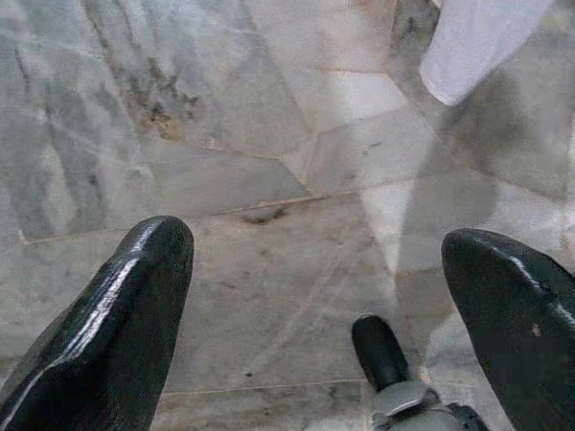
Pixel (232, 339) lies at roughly 70.0 cm from the camera.
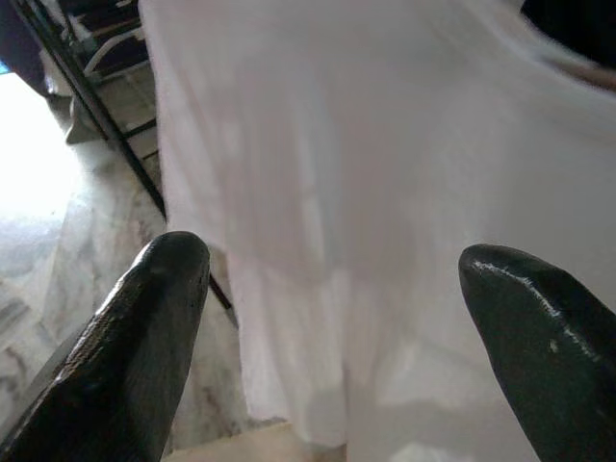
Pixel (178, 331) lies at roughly 7.8 cm from the camera.
